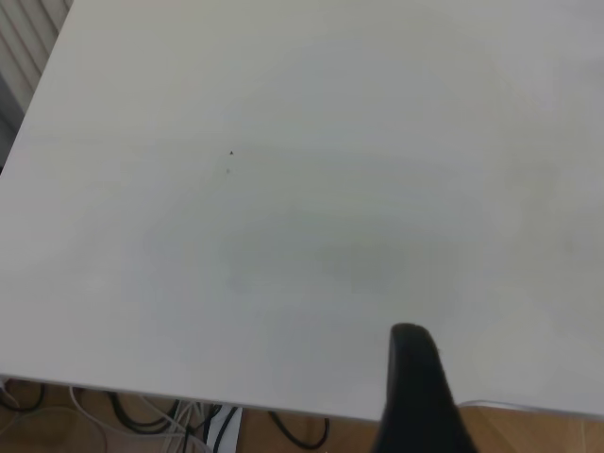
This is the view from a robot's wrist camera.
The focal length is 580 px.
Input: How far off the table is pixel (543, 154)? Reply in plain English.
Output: Pixel (543, 154) is 0.0 centimetres above the table.
